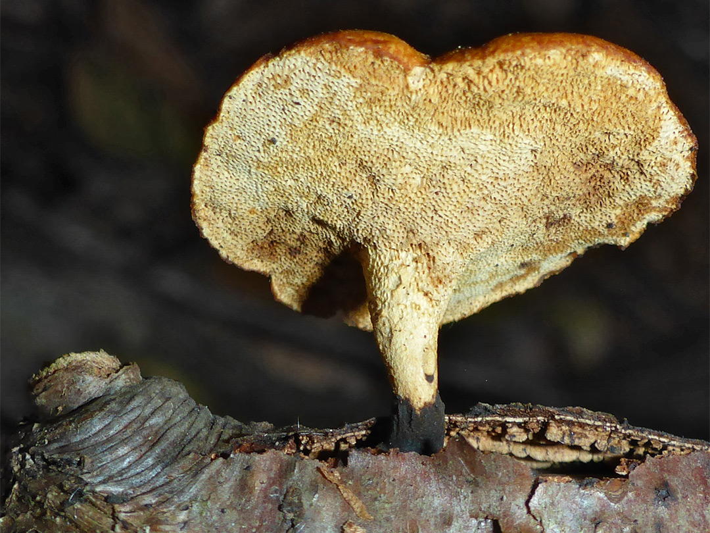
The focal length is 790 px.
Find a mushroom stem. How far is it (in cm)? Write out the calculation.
Pixel: (408, 341)
Edges: (397, 250), (423, 452)
Size in the image = √((423 − 397)² + (452 − 250)²) = 204 px
Real size ≈ 2.2 cm
Depth = focal length × real size ÷ size in the image = 790 × 2.2 ÷ 204 = 8.5 cm
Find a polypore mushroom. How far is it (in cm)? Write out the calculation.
Pixel: (434, 180)
Edges: (196, 220), (693, 138)
Size in the image = √((693 − 196)² + (220 − 138)²) = 504 px
Real size ≈ 5.3 cm
Depth = focal length × real size ÷ size in the image = 790 × 5.3 ÷ 504 = 8.3 cm
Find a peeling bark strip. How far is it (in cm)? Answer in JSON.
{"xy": [346, 492], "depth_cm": 7.3}
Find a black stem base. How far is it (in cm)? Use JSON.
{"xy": [417, 427], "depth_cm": 8.4}
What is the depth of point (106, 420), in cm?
7.3
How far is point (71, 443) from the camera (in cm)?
7.2
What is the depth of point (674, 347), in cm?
11.7
